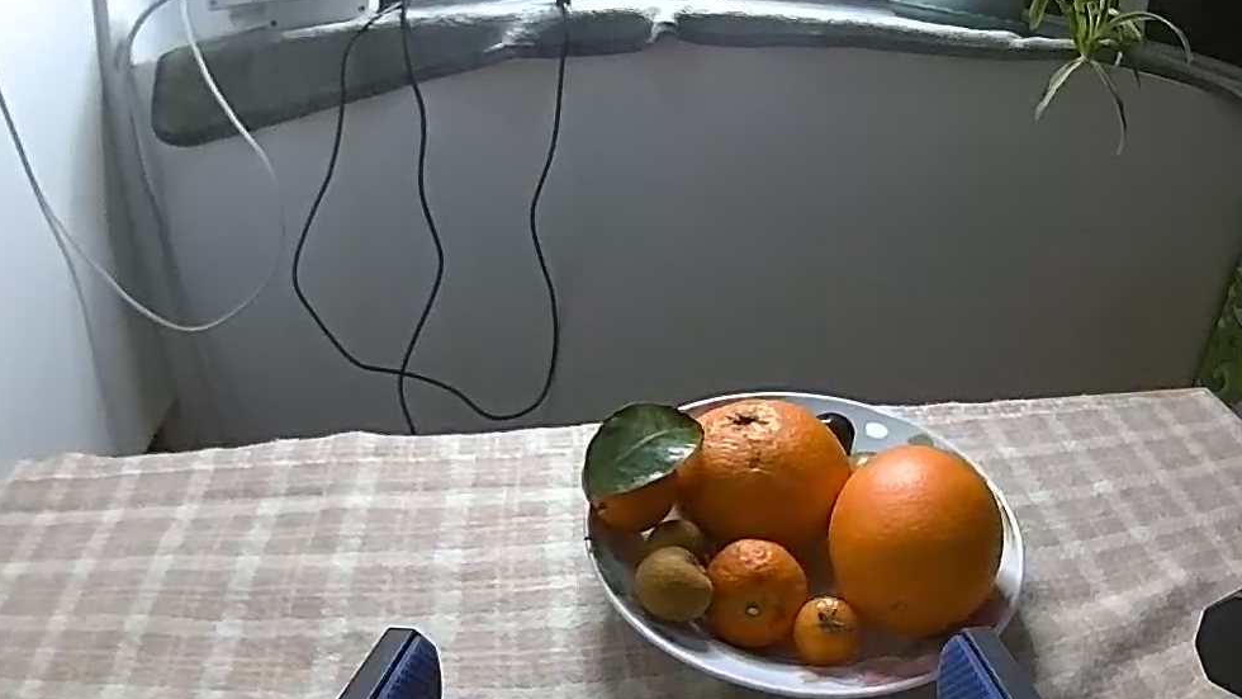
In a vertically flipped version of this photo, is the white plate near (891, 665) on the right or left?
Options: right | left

right

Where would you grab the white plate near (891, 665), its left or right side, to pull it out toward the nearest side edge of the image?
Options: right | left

right

